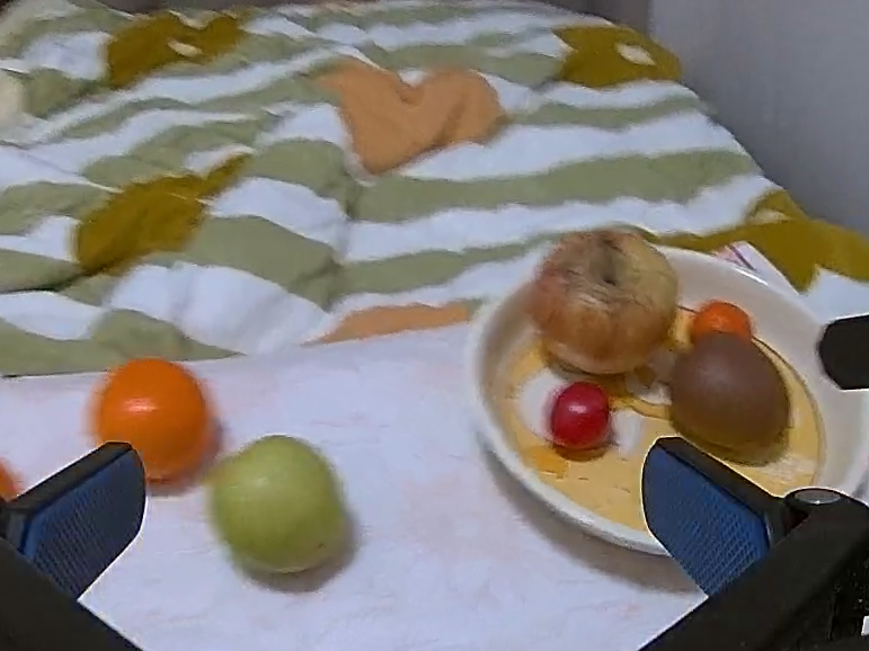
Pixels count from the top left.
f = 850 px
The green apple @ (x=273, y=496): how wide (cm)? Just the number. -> 5.0
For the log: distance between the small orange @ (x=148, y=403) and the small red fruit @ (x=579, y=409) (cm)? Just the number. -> 18.9
